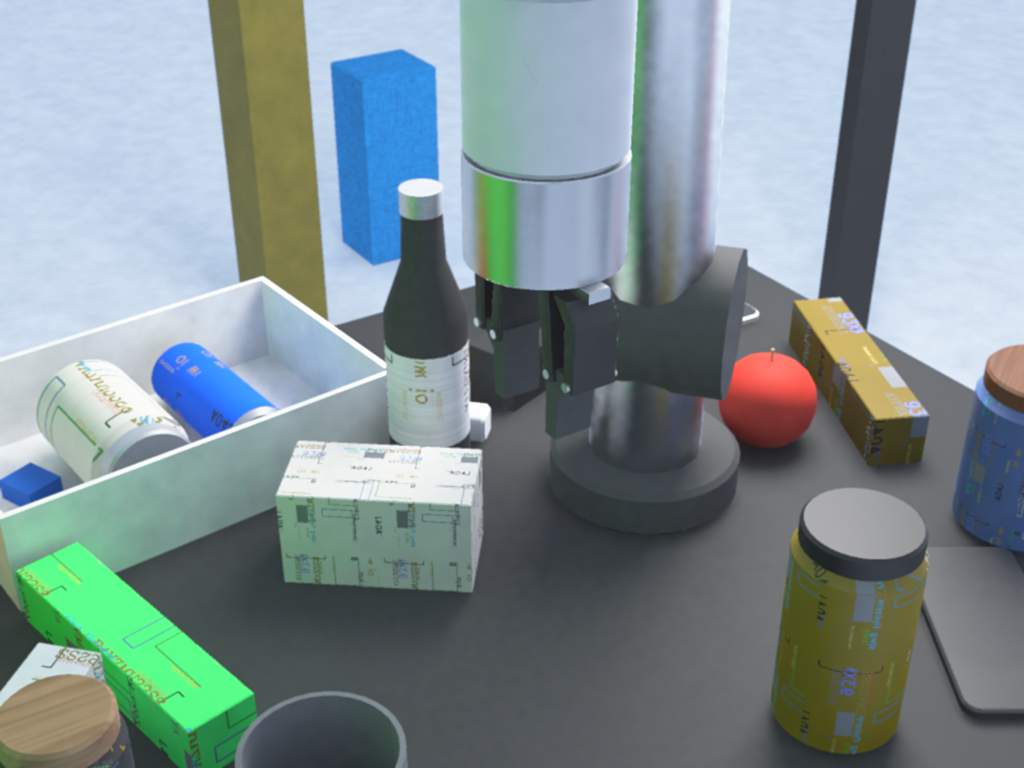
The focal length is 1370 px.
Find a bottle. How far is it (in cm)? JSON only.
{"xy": [426, 331], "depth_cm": 94.4}
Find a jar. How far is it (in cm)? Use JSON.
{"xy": [103, 420], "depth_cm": 96.3}
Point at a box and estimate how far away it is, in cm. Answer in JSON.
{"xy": [139, 658], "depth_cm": 80.4}
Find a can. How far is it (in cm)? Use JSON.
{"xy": [205, 390], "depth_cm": 104.1}
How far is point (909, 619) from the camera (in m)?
0.746
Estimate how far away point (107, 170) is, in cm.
337.1
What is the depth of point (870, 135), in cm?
227.8
